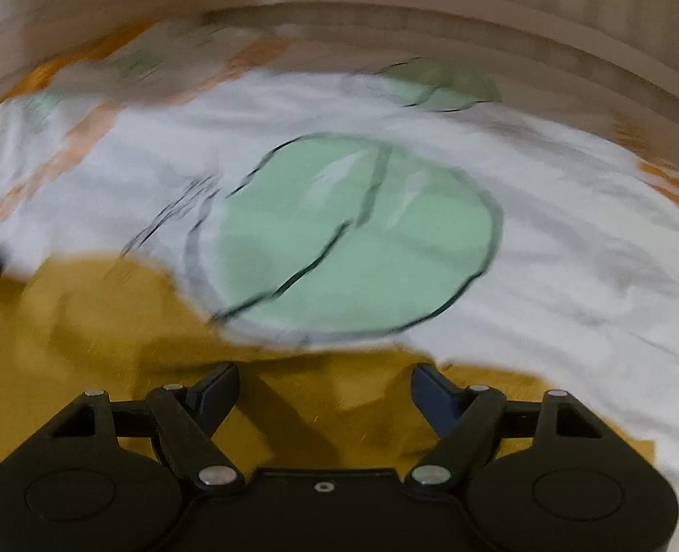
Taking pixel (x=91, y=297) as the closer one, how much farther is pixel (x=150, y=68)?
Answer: Around 39.2 centimetres.
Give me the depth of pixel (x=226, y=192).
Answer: Around 30.3 centimetres.
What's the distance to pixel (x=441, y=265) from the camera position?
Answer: Around 21.9 centimetres.
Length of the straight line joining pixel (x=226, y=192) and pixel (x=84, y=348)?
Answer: Around 18.3 centimetres.
